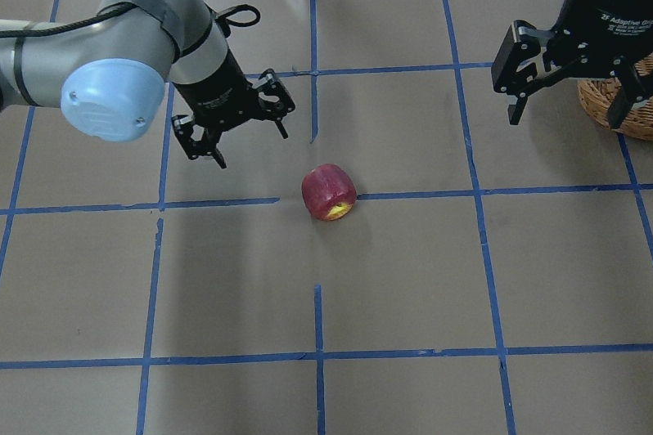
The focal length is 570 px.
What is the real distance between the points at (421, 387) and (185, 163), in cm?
49.5
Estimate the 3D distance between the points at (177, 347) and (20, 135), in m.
0.466
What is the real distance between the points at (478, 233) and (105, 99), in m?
0.581
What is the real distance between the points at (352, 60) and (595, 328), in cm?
56.3
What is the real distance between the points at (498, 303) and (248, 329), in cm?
35.3
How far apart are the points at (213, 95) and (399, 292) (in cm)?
38.7
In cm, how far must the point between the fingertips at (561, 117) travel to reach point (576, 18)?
13.6
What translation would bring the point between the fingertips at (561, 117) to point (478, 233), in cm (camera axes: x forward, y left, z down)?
29.7, -1.1, 12.4
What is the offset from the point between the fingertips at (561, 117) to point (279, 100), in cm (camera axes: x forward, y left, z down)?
16.8, 27.7, -4.7
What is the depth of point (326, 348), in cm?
79.2
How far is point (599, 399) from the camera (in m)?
0.745
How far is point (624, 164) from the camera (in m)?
0.877
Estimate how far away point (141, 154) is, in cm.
93.8
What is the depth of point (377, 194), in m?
0.879
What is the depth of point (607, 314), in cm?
79.2
